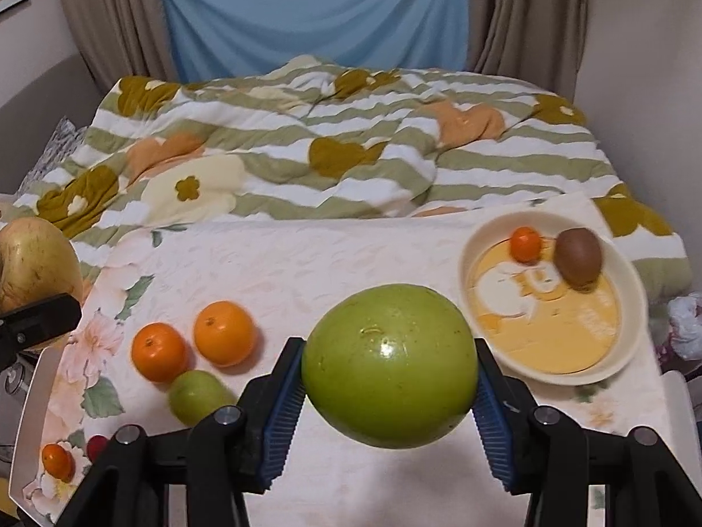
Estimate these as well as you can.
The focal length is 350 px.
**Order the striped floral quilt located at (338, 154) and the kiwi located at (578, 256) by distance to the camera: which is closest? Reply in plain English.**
Closer: the kiwi

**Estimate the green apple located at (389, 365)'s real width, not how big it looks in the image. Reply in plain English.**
Just about 5.2 cm.

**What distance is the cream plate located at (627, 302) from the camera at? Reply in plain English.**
The camera is 29.5 cm from the cream plate located at (627, 302).

